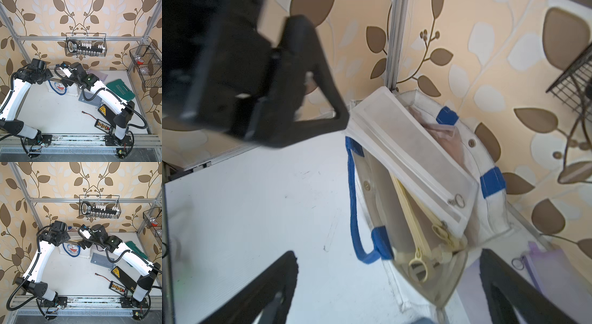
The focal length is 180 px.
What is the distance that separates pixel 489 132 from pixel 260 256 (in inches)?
23.98

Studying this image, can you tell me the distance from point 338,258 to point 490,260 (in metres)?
0.381

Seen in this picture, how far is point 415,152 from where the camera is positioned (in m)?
0.288

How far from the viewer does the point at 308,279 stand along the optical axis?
383mm

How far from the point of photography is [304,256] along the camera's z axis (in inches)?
15.95

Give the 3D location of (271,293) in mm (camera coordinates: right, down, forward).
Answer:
(-45, 52, 79)

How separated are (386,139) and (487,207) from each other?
7.29 inches

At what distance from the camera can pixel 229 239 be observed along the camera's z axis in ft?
1.389

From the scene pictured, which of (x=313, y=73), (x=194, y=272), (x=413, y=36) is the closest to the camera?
(x=313, y=73)

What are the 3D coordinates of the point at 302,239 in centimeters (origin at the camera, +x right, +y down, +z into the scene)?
(-16.9, 16.3, 42.2)

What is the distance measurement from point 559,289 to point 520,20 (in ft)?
1.747

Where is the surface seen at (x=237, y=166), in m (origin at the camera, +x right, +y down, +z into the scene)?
(-0.392, 0.010, 0.529)

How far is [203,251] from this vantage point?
409 millimetres

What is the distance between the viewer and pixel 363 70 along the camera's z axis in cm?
69.3

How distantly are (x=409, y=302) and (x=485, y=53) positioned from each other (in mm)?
525

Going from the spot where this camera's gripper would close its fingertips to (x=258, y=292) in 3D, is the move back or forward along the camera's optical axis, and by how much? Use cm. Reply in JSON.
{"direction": "back", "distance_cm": 2.4}

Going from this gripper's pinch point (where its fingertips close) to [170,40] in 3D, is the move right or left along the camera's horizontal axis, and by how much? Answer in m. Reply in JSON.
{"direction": "left", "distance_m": 0.092}

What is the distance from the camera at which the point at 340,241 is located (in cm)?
42.4

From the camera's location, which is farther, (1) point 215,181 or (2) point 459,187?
(1) point 215,181

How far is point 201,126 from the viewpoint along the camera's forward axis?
82mm

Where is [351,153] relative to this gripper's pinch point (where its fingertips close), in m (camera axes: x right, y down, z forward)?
(-0.043, -0.062, 0.183)

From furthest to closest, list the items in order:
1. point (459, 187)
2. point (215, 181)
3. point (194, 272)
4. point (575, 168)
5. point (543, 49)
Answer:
point (215, 181)
point (194, 272)
point (575, 168)
point (543, 49)
point (459, 187)

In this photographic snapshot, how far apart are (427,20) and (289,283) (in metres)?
0.628

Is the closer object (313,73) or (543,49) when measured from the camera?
(313,73)

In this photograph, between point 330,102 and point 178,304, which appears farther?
point 178,304

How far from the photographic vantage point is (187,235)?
0.427 m

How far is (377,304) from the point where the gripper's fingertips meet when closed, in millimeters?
346
